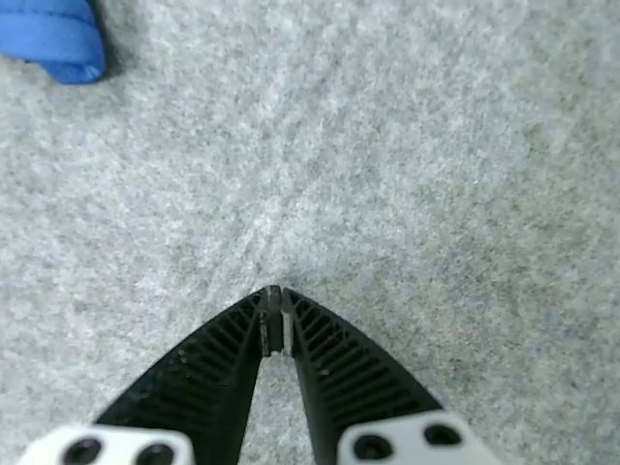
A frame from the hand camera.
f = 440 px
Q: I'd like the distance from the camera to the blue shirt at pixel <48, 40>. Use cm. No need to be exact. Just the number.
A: 10
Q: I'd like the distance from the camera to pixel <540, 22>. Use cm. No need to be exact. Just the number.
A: 11
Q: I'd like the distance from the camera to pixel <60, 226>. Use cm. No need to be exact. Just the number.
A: 13
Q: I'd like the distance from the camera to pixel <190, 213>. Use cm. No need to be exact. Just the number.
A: 13
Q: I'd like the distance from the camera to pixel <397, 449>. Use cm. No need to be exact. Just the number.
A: 7
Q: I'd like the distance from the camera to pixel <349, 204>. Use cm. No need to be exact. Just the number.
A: 12
